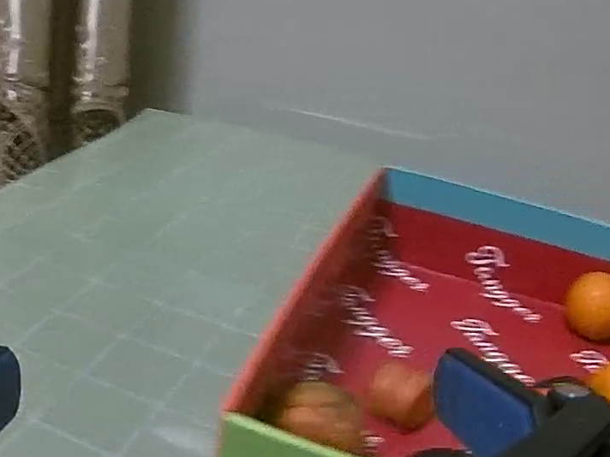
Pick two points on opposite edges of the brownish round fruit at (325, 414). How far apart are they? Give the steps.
Physical size ≈ 2.7 cm
Edges: (285, 400), (363, 428)
Size in pixels = √((363 − 285)² + (428 − 400)²) = 83 px
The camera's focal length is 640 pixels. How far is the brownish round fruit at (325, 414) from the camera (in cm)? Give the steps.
Depth = focal length × physical size / size in pixels = 640 × 2.7 / 83 = 20.8 cm
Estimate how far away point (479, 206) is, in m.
0.34
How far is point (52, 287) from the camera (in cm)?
31.2
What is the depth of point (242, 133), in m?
0.58
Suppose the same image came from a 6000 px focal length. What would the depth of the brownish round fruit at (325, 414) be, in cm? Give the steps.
Depth = focal length × physical size / size in pixels = 6000 × 2.7 / 83 = 195.2 cm
